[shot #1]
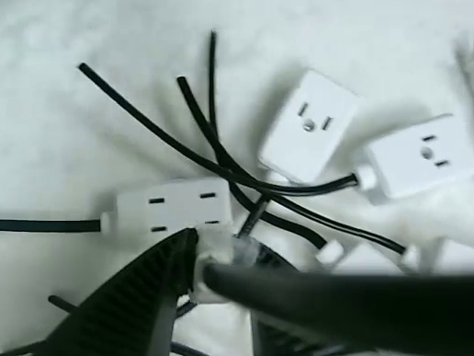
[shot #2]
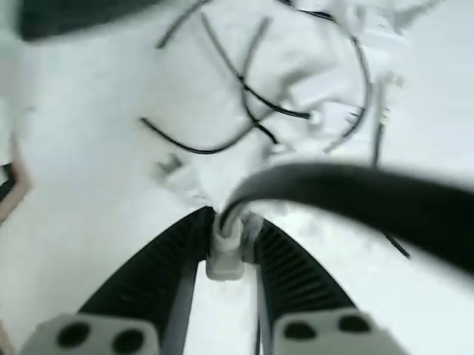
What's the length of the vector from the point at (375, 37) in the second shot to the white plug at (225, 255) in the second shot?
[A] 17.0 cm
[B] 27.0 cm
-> B
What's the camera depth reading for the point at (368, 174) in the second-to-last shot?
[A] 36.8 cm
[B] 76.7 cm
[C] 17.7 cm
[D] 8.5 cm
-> C
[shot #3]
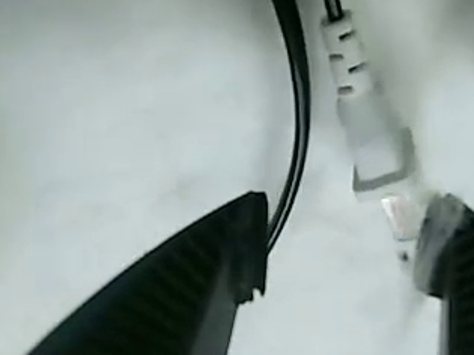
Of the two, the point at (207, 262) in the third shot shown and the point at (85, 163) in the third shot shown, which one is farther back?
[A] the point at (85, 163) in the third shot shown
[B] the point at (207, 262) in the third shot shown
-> A
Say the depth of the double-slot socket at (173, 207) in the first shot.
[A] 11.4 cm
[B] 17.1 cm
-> B
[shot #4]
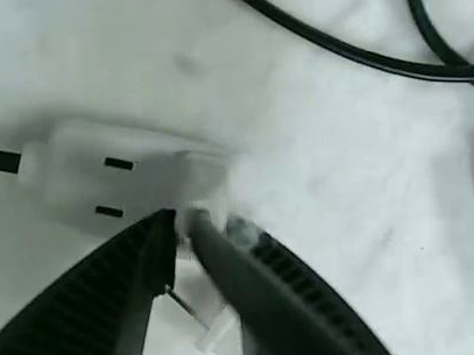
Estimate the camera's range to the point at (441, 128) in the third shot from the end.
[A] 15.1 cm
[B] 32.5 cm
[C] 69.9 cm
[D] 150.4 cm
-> B
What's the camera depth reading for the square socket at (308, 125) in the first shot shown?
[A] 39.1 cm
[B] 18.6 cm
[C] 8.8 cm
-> B
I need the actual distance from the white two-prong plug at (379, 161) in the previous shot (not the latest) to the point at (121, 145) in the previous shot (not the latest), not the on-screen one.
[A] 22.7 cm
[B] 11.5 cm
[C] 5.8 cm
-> C
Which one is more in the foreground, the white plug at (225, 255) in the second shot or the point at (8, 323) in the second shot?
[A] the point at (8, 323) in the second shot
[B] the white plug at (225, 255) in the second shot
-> B
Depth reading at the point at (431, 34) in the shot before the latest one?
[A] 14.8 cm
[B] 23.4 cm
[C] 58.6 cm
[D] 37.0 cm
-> A
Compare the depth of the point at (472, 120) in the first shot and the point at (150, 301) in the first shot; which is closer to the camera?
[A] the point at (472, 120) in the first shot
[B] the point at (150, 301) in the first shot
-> B
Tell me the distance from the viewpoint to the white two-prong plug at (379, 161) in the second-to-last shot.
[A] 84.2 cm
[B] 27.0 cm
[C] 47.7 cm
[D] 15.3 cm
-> D
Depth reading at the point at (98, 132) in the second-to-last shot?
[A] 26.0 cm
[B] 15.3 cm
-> B
